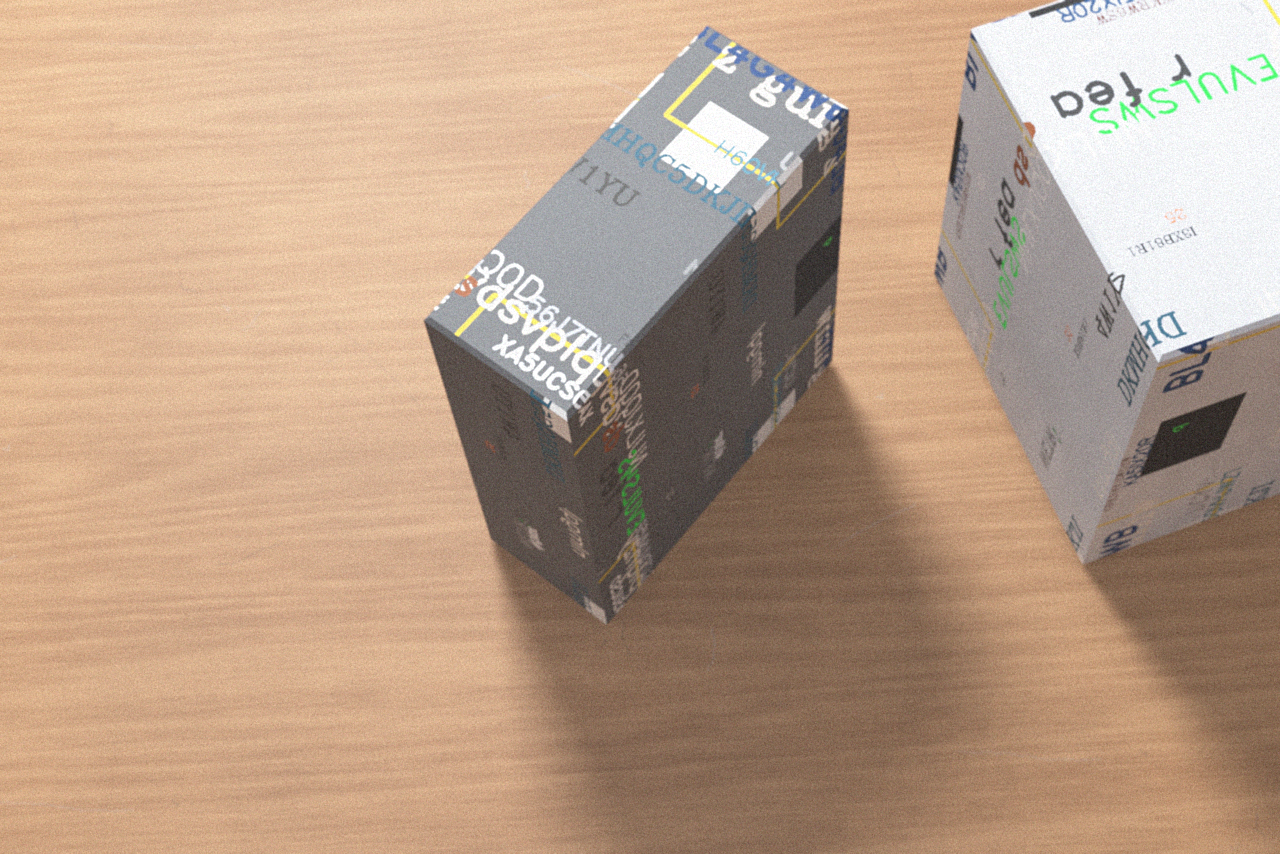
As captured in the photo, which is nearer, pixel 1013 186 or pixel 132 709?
pixel 1013 186

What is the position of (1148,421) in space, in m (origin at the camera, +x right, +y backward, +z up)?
(0.081, -0.305, 0.001)

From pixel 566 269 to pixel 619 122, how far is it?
0.093ft

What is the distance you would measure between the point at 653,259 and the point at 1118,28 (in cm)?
8.9

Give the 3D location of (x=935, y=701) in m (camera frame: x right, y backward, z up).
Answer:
(0.053, -0.345, -0.050)

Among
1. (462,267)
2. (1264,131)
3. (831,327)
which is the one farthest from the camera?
(462,267)

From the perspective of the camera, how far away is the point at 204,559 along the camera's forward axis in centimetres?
36.6

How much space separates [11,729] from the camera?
1.155ft

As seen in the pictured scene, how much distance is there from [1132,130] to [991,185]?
1.31 inches

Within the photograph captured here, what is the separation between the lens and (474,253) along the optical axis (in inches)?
15.53

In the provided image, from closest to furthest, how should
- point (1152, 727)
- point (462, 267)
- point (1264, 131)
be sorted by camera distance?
point (1264, 131) < point (1152, 727) < point (462, 267)

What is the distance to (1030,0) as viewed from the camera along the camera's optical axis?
0.417 m

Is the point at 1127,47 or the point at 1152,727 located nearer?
the point at 1127,47

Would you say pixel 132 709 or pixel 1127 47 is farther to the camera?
pixel 132 709

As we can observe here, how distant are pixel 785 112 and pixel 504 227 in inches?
4.19

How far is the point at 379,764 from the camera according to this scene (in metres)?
0.345

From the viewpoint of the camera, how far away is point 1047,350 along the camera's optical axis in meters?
0.333

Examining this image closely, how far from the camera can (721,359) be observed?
32.2 centimetres

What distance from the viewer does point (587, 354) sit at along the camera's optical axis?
286 mm

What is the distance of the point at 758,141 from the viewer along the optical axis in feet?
0.990

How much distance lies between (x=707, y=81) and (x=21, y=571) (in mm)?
165

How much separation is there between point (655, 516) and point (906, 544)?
5.1 cm

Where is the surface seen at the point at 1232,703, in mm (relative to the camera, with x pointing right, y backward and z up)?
(106, -341, -49)
